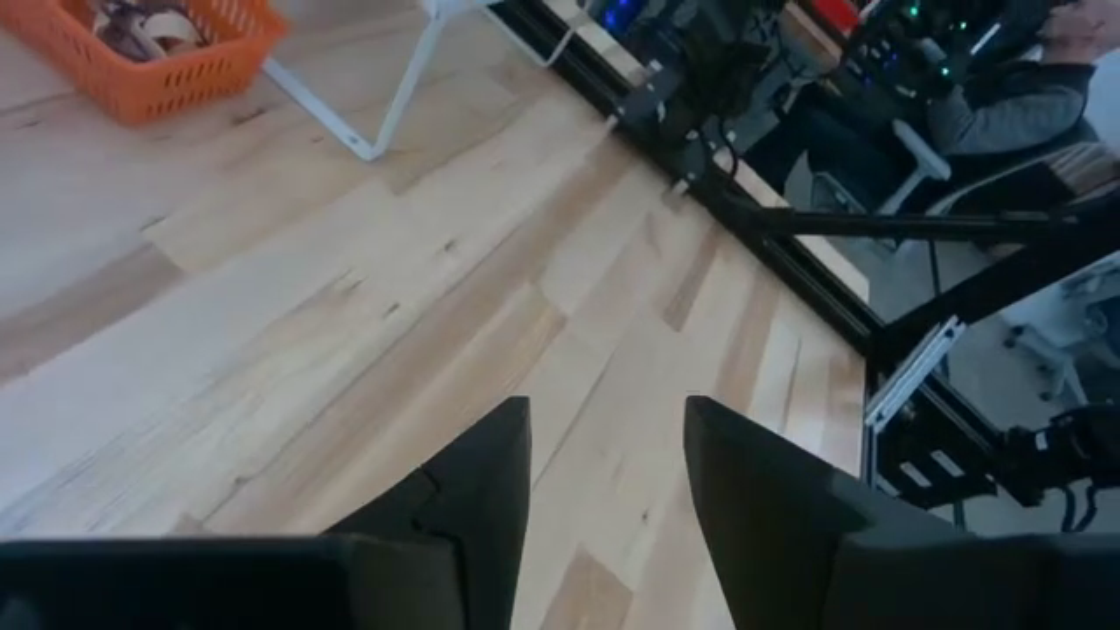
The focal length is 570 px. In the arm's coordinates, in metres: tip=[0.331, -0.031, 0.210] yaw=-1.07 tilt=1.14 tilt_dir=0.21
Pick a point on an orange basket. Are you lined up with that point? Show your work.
Orange basket: at (142, 90)
Going straight down, the gripper lands: below the picture
Error right in the picture ≈ -0.173 m
Error up in the picture ≈ 0.234 m
Picture right, in the arm's axes = (cos(yaw), sin(yaw)) = (cos(-1.07), sin(-1.07)) = (0.480, -0.877)
Picture up, in the arm's axes = (-sin(yaw), cos(yaw)) = (0.877, 0.480)
Move = error right × picture right + error up × picture up = -0.173 × (0.480, -0.877) + 0.234 × (0.877, 0.480) = (0.122, 0.264) m
New position = tip + move = (0.331, -0.031) + (0.122, 0.264) = (0.453, 0.233) m
Length of the move = √(0.122² + 0.264²) = 0.291 m
Lined up (within 0.02 m)? 0.291 ≥ 0.02, so no
